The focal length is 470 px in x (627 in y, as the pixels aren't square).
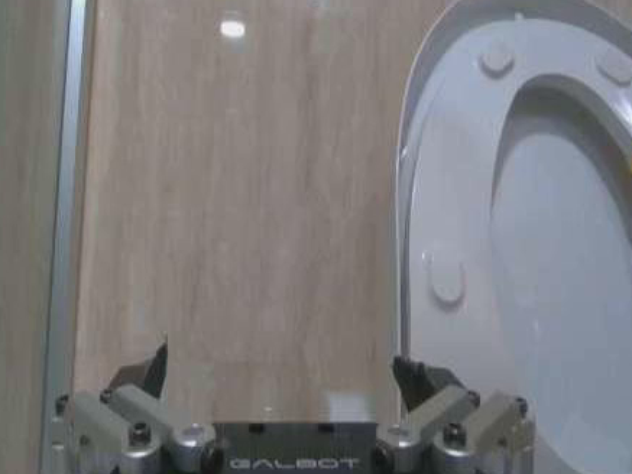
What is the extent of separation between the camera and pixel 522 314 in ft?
1.681

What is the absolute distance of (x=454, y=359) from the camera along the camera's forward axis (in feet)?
1.368

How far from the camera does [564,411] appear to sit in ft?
1.654

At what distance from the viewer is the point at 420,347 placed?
1.356 ft

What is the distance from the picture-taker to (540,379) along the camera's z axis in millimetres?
508

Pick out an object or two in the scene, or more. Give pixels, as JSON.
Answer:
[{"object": "lid", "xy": [450, 158]}]
